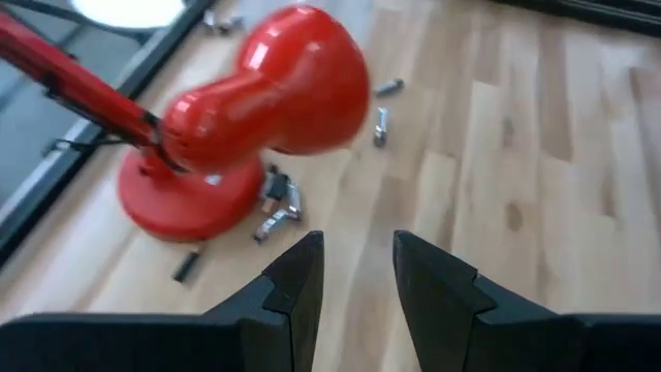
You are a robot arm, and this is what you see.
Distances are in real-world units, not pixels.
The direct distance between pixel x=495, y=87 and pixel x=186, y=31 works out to 18 in.
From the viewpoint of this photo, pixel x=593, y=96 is 18 in away.
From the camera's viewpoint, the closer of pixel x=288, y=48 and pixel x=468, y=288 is pixel x=468, y=288.
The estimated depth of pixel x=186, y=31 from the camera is 19 in.
